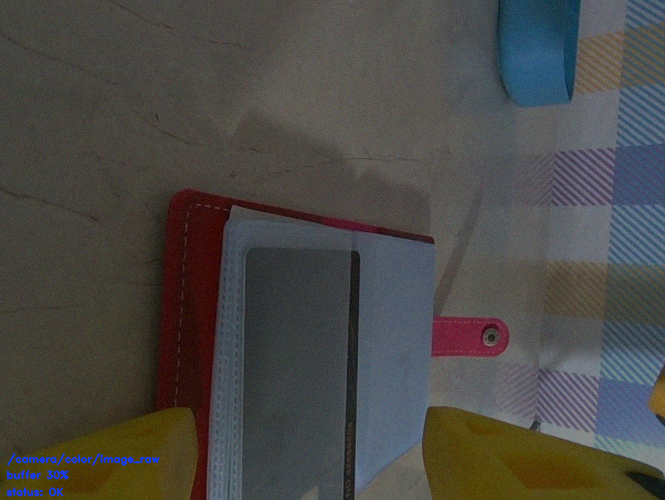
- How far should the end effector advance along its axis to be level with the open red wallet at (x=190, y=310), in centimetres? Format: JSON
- {"answer_cm": 1}
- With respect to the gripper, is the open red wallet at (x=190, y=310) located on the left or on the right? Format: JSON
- {"answer": "left"}
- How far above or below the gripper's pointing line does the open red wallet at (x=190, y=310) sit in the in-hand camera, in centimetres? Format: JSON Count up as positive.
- {"up_cm": 2}
